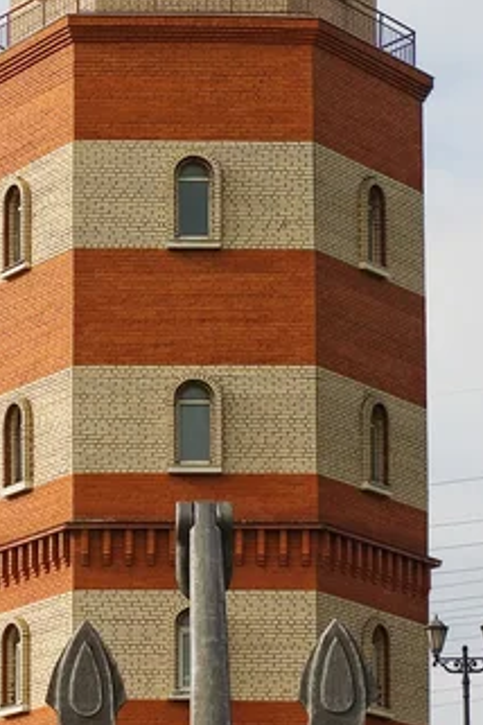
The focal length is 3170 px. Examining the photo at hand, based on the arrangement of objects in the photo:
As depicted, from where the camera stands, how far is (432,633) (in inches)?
1709

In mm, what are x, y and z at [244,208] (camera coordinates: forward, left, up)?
(46293, -50, 2242)

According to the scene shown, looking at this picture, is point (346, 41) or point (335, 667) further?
point (346, 41)

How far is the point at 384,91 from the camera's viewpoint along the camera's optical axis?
48917 mm

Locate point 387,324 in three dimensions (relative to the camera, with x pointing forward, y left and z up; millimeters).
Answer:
(48054, -2205, 581)

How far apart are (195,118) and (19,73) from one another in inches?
132

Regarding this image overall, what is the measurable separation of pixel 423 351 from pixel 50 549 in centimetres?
704

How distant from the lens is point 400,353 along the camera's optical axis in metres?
48.4

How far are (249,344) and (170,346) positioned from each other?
1149mm

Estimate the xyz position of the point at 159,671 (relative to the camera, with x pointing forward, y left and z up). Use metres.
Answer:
(44.94, 1.16, -4.36)

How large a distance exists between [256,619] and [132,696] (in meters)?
2.09

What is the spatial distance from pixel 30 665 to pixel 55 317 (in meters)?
5.05

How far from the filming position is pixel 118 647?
45.0m

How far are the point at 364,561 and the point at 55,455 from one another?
4.85m

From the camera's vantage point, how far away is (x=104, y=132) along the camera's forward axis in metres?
46.5

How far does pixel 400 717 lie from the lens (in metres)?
47.4

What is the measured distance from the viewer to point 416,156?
49.6 metres

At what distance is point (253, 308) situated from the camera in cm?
4600

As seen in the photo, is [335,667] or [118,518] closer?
[335,667]

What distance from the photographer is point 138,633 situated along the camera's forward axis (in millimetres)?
45048
